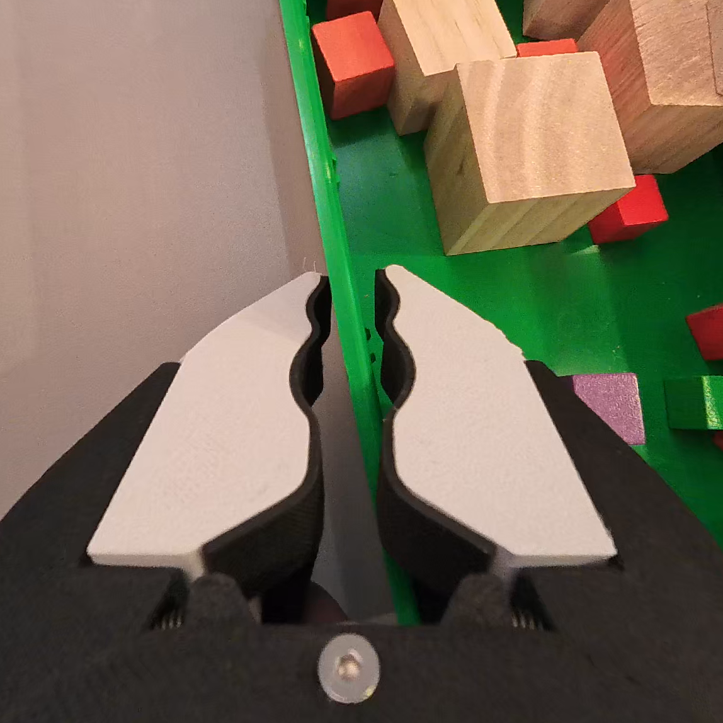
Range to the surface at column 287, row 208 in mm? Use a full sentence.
From the lens, the surface at column 287, row 208 is about 201 millimetres away.
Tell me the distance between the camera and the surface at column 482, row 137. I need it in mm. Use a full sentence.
In this image, the depth of the surface at column 482, row 137 is roughly 161 millimetres.
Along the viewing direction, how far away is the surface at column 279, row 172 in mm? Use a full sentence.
Judging by eye, the surface at column 279, row 172 is 202 millimetres from the camera.
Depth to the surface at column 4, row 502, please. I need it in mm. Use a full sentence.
The z-distance from the camera to the surface at column 4, row 502 is 176 millimetres.
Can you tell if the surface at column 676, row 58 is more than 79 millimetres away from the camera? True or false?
True
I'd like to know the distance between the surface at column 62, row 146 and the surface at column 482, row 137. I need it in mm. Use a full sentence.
The vector from the surface at column 62, row 146 to the surface at column 482, row 137 has a length of 161 millimetres.
